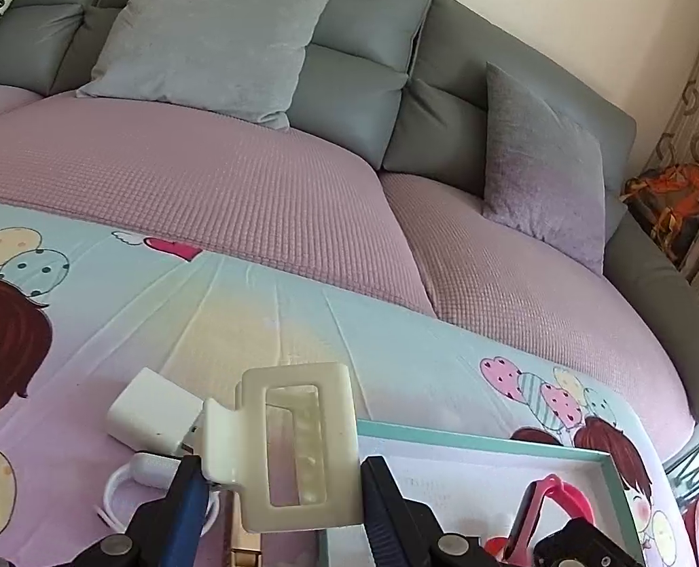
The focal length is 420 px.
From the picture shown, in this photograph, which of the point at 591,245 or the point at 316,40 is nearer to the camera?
the point at 316,40

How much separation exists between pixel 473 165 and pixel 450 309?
20.52 inches

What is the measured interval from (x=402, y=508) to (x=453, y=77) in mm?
1062

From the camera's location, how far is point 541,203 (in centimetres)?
84.2

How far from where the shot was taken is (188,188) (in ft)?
1.481

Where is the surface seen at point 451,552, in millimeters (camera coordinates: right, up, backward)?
(22, -50, -67)

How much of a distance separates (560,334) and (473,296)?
0.153 m

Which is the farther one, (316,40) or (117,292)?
(316,40)

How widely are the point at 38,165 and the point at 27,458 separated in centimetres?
39.3

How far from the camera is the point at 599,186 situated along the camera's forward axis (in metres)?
0.931

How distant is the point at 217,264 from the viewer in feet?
1.155

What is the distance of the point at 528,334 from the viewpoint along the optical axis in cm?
53.4

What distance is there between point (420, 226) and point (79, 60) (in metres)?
0.835

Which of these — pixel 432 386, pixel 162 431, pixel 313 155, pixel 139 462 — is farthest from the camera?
pixel 313 155

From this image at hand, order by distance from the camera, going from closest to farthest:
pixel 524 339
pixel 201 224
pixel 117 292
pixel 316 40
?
pixel 117 292, pixel 201 224, pixel 524 339, pixel 316 40

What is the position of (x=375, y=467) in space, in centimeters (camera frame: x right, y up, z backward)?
(0.8, -4.8, -10.3)

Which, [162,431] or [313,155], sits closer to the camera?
[162,431]

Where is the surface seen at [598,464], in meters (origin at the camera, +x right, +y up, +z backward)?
(0.247, -0.155, -0.321)

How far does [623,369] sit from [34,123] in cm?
102.6

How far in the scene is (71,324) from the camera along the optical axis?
0.231 metres

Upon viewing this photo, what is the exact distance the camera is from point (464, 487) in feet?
0.853

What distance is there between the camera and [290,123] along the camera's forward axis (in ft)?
2.708

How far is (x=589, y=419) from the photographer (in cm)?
39.7
